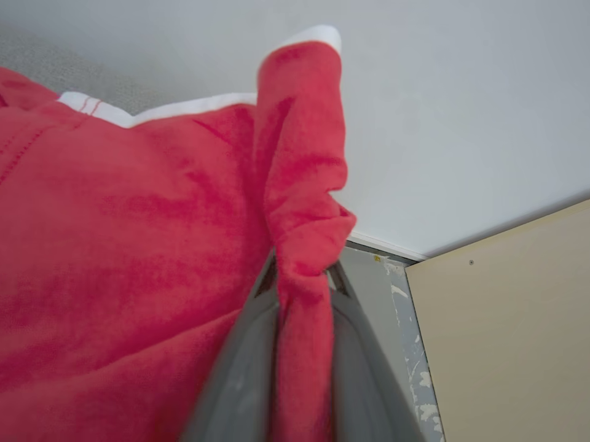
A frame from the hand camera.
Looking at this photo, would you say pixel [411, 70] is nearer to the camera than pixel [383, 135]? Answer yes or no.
yes
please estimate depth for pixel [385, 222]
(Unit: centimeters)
66.5
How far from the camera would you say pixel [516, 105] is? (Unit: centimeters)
43.3
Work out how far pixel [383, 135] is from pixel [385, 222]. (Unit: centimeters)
25.0
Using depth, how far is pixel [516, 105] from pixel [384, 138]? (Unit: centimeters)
19.8
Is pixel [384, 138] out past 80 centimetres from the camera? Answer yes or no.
no
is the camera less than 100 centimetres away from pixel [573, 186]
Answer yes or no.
yes
